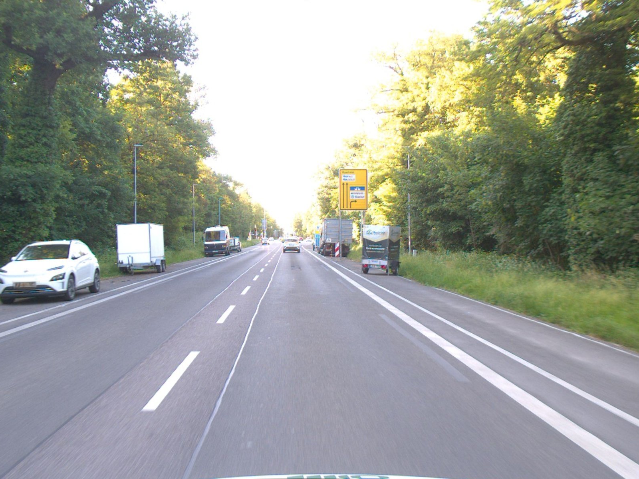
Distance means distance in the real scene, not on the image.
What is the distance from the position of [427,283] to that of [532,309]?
1023 centimetres

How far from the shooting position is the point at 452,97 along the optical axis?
51.7m

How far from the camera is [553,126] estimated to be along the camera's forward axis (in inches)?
1044

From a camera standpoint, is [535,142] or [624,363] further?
[535,142]

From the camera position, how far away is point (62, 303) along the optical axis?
653 inches

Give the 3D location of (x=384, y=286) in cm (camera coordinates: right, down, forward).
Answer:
(219, 152, 2182)

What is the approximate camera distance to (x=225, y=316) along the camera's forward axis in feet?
41.9

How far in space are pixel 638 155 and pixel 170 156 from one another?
4973 centimetres

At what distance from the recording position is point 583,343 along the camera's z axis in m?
10.2

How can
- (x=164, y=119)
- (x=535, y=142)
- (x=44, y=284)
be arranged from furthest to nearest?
(x=164, y=119)
(x=535, y=142)
(x=44, y=284)

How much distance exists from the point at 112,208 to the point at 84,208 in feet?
16.4

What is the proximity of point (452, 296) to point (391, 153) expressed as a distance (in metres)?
39.6

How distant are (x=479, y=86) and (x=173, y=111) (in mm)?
49693

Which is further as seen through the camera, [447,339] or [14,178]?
[14,178]

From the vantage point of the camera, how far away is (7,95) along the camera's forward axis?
33.2m

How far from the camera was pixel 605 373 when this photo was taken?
793 cm

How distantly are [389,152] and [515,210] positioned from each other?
40.7 meters

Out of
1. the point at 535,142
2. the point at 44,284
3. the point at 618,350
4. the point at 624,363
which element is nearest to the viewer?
the point at 624,363

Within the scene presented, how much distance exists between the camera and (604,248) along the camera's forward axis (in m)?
22.3

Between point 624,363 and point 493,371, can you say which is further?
point 624,363

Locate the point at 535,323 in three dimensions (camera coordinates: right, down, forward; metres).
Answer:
(4.14, 1.55, 12.49)

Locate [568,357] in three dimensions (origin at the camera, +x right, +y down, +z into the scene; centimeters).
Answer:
(342, 155, 896)

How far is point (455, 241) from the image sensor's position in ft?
138
